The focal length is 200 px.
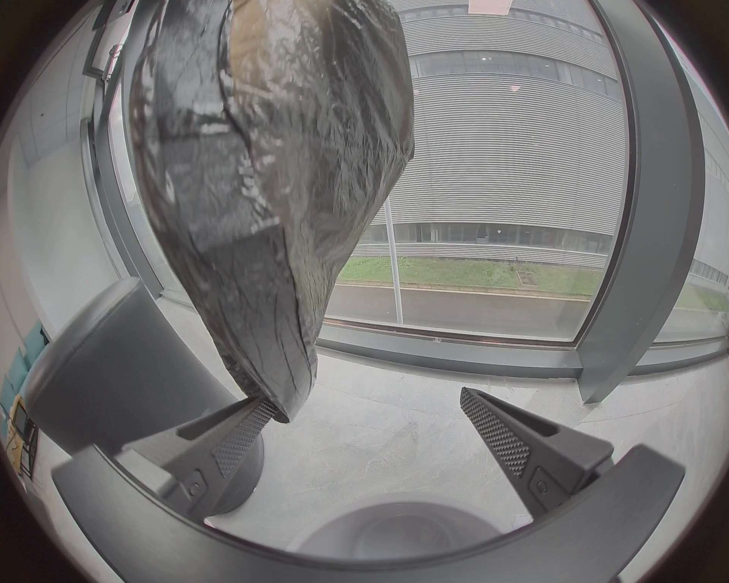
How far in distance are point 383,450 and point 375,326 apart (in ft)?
1.127

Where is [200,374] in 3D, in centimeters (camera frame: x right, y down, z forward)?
(-30.3, 15.2, 28.4)

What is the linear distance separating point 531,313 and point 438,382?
0.295 metres

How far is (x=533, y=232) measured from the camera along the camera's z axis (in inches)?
12.42

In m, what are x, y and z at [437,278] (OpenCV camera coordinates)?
(0.174, -0.032, 0.457)

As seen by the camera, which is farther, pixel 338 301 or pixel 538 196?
pixel 338 301

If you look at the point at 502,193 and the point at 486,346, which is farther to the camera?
the point at 486,346

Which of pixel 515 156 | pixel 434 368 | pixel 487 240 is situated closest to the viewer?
pixel 515 156

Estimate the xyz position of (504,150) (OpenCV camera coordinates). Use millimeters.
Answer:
(251, -253, 261)

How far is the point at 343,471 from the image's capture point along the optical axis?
32.2 cm

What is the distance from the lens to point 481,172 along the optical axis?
0.302 metres

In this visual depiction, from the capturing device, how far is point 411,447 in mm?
346

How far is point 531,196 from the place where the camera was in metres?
0.284

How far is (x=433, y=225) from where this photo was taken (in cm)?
39.4

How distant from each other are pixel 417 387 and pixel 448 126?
57.4cm

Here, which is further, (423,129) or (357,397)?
(357,397)

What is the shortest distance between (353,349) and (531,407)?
49.9cm

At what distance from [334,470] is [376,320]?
1.353 feet

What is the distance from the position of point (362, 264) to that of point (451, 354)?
32.8 cm

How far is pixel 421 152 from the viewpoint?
1.058ft

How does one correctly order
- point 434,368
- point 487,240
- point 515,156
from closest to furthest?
point 515,156
point 487,240
point 434,368

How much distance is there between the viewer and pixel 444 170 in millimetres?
326

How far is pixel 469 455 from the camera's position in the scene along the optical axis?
302 mm
